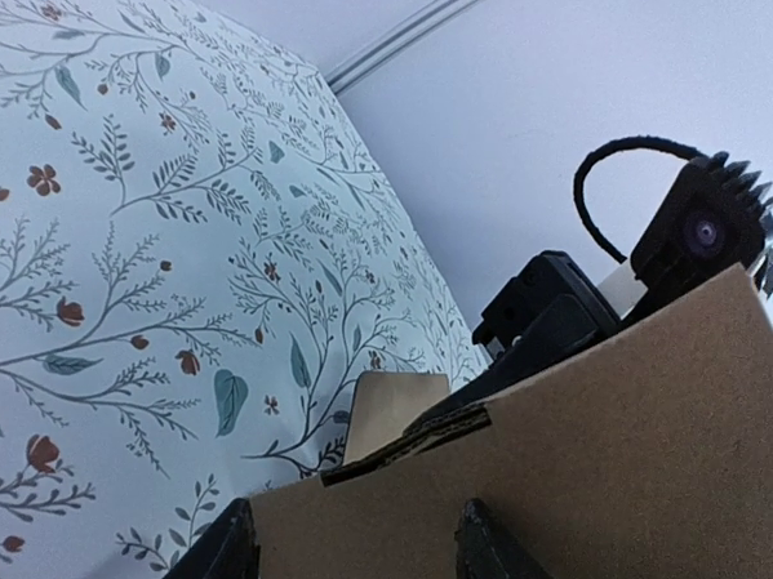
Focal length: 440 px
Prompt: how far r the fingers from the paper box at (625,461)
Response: 0.06 metres

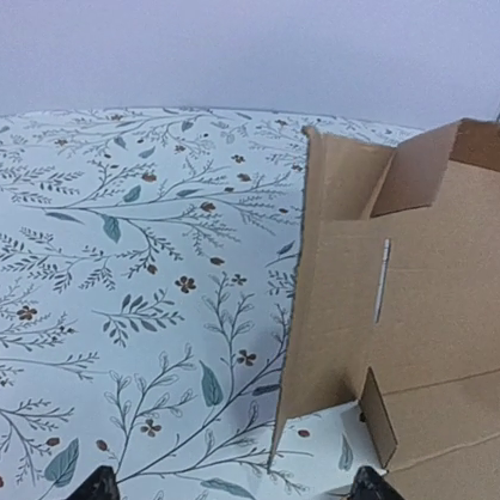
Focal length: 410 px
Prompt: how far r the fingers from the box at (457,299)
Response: 0.25 metres

